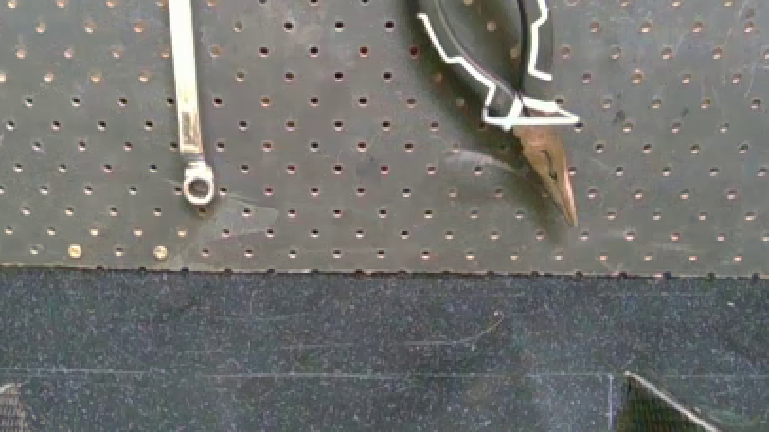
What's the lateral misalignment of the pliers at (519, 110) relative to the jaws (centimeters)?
I'd say 9 cm right.
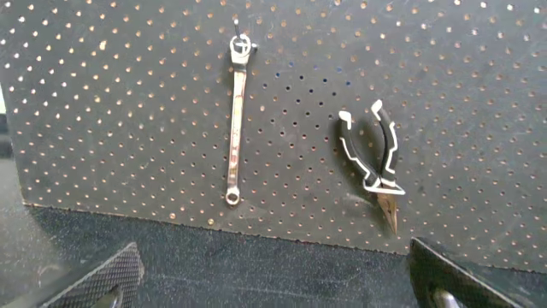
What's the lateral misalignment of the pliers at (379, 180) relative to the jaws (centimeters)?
I'd say 11 cm right.
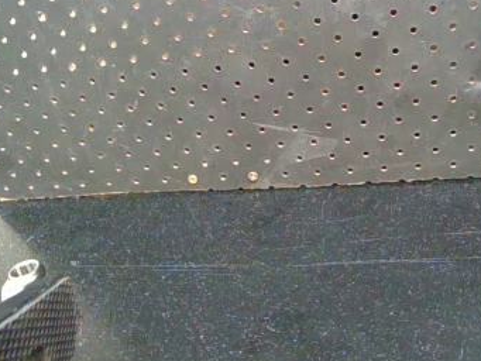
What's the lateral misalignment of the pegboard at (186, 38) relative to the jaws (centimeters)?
I'd say 9 cm left.
